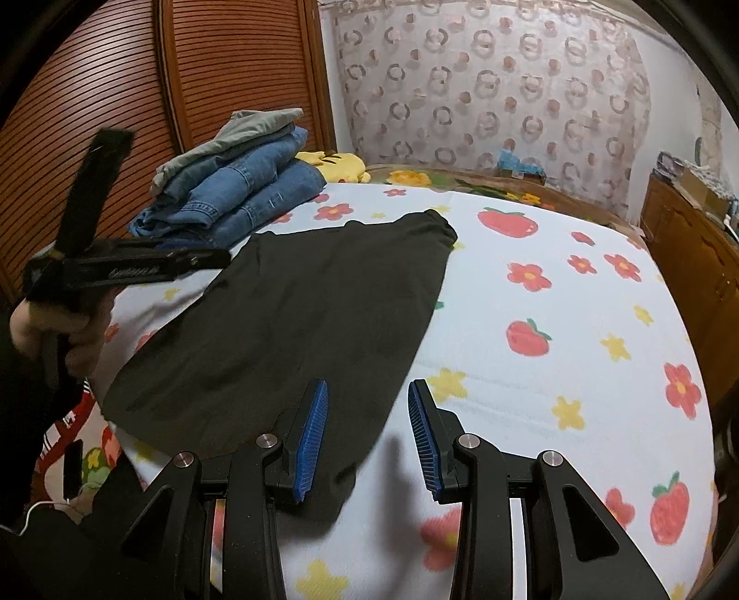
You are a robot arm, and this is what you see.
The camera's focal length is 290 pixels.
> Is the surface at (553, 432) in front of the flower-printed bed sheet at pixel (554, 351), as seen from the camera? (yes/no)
yes
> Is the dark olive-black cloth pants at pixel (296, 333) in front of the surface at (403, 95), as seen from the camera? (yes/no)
yes
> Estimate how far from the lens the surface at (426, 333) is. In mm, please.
195 mm
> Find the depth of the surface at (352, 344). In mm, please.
183 mm
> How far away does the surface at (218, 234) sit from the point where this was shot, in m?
0.301 m
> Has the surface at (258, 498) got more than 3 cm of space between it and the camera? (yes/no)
yes
